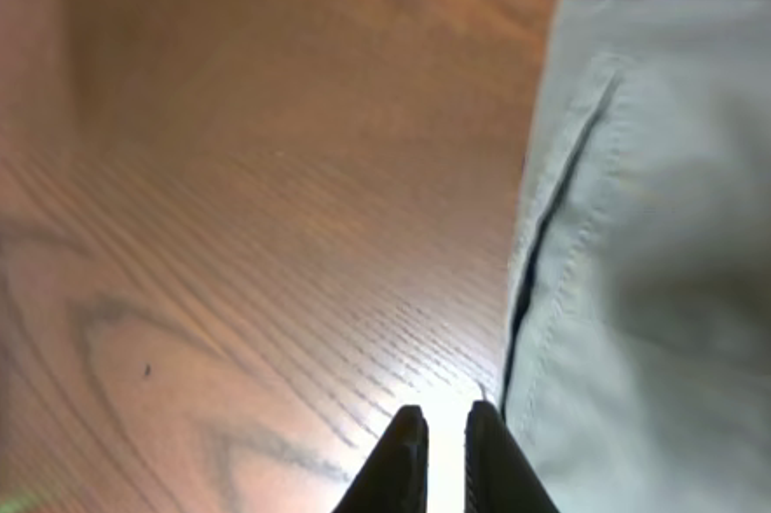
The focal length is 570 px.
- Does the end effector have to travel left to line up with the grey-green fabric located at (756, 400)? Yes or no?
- No.
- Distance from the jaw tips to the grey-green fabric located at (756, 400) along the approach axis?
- 8cm.
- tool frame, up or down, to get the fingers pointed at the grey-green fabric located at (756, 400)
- Down.
